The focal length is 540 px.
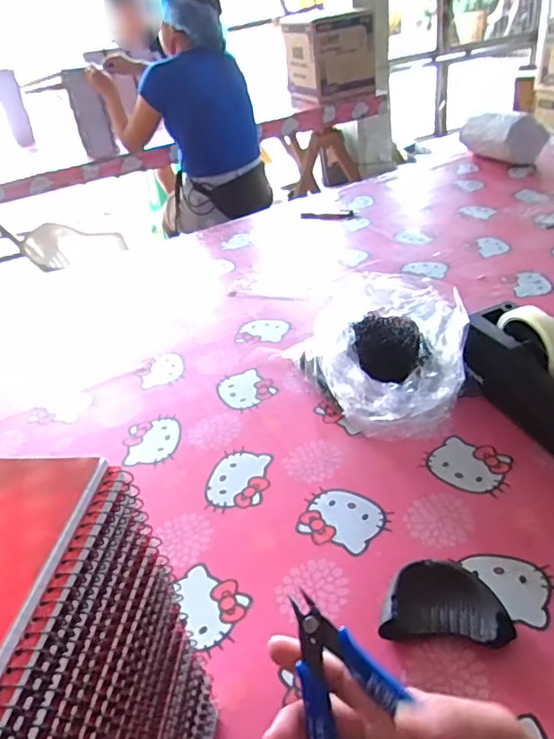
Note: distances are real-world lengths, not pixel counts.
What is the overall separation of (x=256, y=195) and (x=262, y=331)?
104.2 cm

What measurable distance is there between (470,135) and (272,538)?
1.208 m

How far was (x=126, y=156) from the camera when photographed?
1.883 metres

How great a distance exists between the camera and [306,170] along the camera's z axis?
7.502 ft

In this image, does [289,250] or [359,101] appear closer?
[289,250]

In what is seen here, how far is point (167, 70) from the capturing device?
1.582 metres

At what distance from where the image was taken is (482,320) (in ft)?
2.146

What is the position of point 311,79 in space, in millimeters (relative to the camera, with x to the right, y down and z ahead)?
(135, -1134, 2097)

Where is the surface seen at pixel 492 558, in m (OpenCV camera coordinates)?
(0.205, 0.179, 0.514)

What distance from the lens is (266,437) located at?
0.677 m

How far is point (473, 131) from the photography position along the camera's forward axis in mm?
1342

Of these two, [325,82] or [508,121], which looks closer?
[508,121]

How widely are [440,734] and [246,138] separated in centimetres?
172.3

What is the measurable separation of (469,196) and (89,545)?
1.185m

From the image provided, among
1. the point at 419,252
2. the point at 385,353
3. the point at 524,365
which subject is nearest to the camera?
the point at 524,365

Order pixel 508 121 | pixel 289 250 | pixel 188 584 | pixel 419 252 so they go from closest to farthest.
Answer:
pixel 188 584, pixel 419 252, pixel 289 250, pixel 508 121

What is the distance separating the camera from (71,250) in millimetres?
2395

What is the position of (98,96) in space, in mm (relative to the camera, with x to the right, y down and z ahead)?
(-605, -929, 1835)

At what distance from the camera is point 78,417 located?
759mm

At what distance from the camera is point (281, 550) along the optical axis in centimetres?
55.0

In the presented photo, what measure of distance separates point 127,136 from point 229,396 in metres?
1.318

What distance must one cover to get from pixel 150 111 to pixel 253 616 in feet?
5.205
